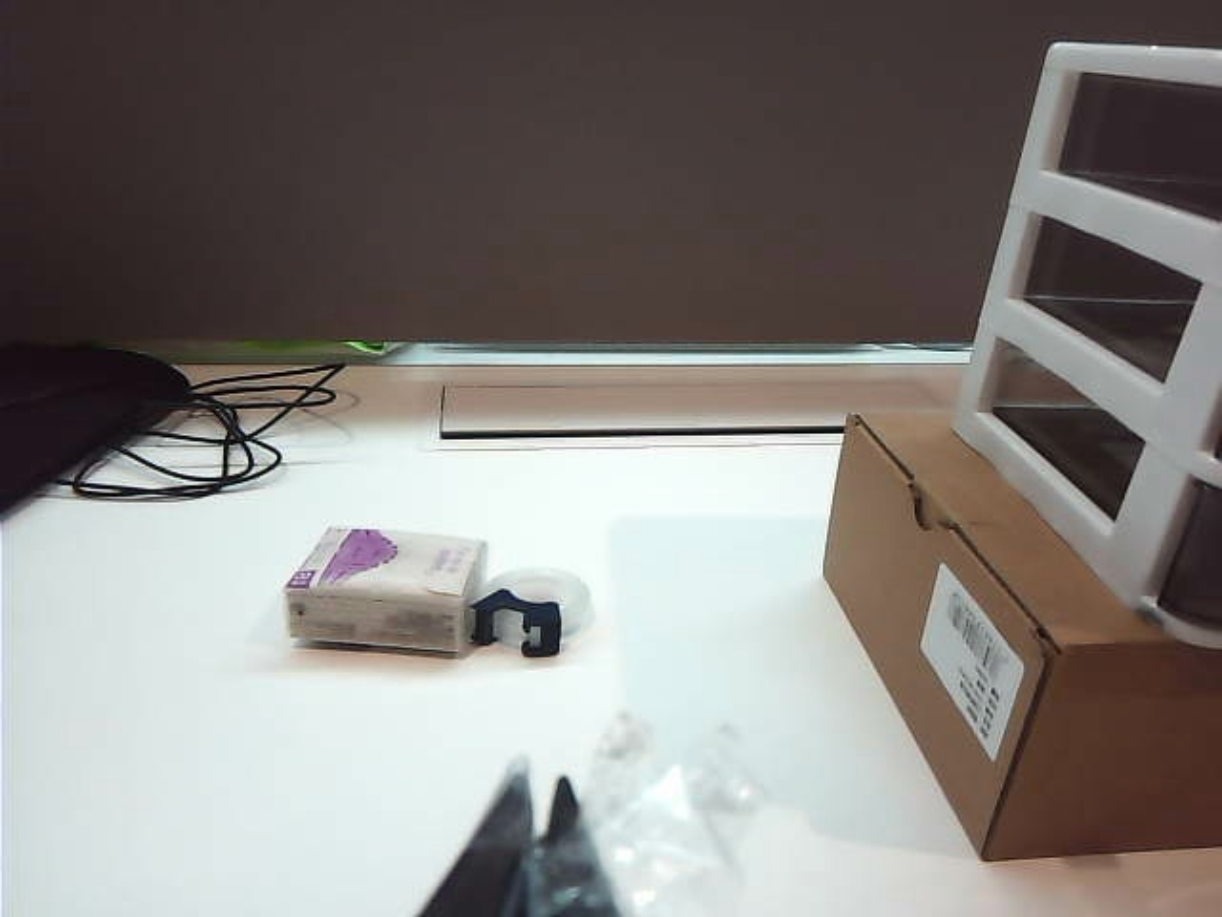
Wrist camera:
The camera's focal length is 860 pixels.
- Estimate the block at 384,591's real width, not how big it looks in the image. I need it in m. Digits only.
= 0.081
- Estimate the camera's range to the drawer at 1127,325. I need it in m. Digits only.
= 0.314
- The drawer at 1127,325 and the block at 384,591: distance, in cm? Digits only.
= 31.0
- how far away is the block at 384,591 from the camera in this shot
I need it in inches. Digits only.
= 14.8
